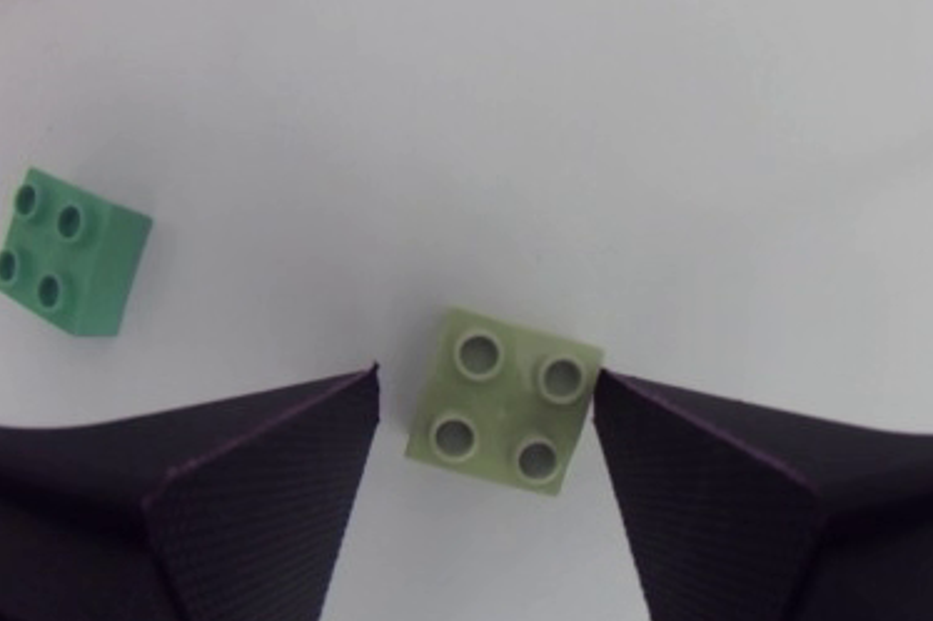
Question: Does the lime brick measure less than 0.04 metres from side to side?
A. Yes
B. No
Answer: A. Yes

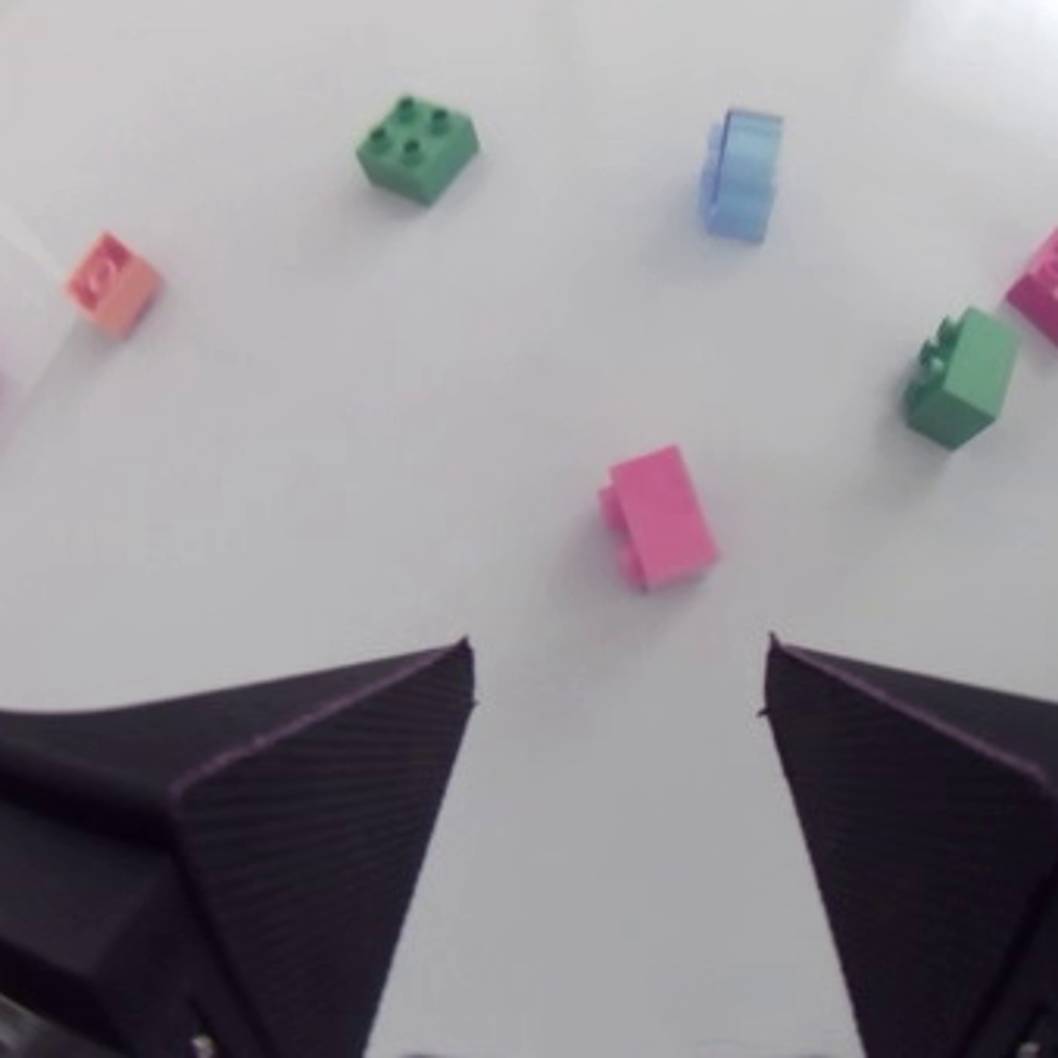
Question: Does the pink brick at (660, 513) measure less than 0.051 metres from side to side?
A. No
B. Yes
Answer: B. Yes

